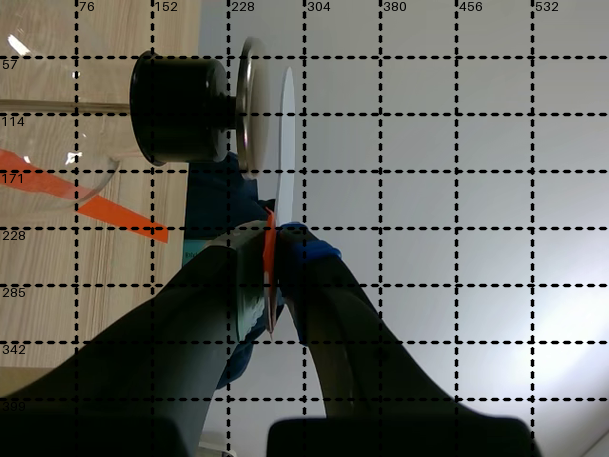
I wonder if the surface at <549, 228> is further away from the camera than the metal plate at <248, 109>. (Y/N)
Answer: Y
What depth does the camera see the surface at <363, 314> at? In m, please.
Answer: approx. 0.076 meters
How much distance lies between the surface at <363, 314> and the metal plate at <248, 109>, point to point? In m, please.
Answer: approx. 0.072 meters
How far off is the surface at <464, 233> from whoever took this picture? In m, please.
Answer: approx. 1.089 meters
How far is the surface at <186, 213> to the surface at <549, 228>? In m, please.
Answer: approx. 1.016 meters
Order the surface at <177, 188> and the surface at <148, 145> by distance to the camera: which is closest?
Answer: the surface at <148, 145>
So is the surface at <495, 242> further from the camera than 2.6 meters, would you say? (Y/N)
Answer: N
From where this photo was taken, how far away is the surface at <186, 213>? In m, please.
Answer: approx. 0.567 meters
